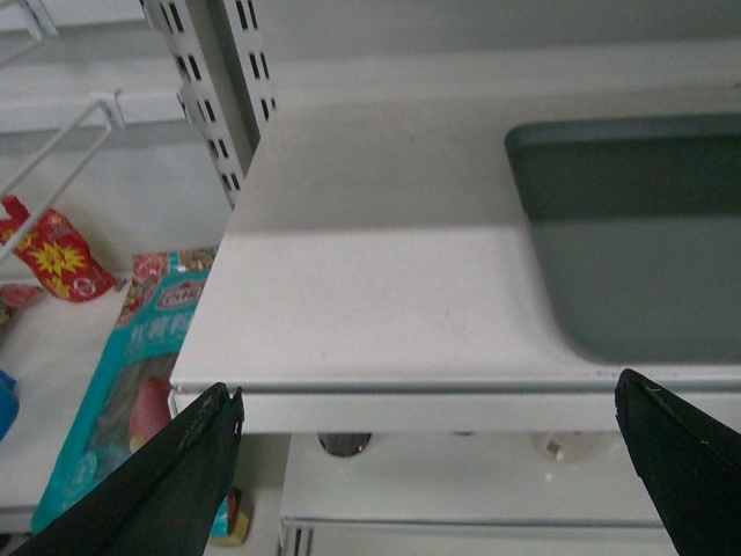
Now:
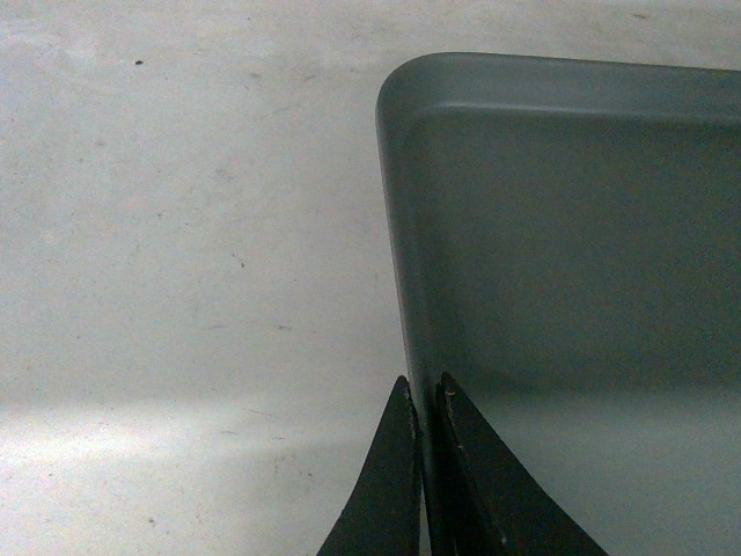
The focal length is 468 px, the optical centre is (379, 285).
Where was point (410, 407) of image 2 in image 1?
on the gripper
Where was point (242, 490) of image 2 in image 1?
[479, 241]
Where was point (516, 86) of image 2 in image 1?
[561, 132]
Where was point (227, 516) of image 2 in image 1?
[476, 245]
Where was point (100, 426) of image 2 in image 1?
[436, 230]
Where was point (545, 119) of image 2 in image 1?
[574, 144]
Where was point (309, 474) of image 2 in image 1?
[497, 238]
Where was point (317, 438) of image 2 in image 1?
[498, 231]
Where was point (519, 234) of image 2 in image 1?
[561, 179]
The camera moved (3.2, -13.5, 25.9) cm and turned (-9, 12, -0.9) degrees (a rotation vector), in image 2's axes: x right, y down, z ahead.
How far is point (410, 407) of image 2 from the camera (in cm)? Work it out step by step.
Match in image 1: it moves with the camera, so can't triangulate
Estimated depth ≈ 8.4 cm
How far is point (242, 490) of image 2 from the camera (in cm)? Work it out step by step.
Match in image 1: (479, 241)
Lens distortion: small
With the camera's turn undone = (479, 241) rotated by (9, -12, 0.9) degrees = (382, 168)
Shift in y = 168 - 490 = -322 px
Pixels from centre = 168 - 285 = -117 px
Depth = (focal length * move down - pixels from centre * move ahead) / shift = (468 * (-13.5) - (-117) * 25.9) / (-322) = (-6318 - (-3030.3)) / (-322) = -3287.7 / (-322) = 10.2 cm
